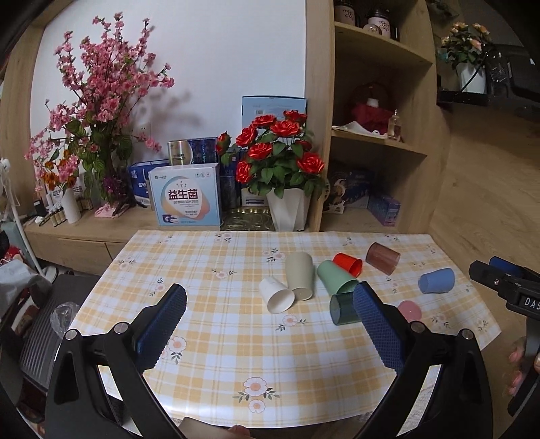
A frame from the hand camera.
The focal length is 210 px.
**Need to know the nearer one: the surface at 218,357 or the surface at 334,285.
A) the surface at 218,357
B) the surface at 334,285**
A

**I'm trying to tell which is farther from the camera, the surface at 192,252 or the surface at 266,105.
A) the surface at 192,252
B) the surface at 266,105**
B

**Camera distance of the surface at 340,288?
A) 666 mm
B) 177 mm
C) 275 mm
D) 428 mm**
D

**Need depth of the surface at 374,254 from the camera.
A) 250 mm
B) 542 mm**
B

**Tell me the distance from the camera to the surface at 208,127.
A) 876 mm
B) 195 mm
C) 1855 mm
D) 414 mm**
A

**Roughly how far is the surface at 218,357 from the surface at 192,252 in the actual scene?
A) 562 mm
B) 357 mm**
B

